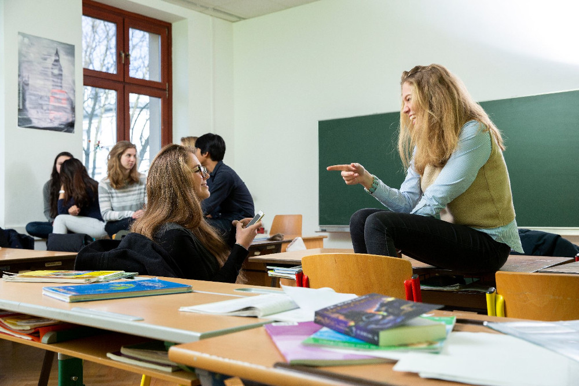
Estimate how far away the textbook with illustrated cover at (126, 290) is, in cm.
133.5
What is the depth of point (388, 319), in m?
0.762
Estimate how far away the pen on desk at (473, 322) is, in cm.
92.9
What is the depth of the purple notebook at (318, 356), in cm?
71.8
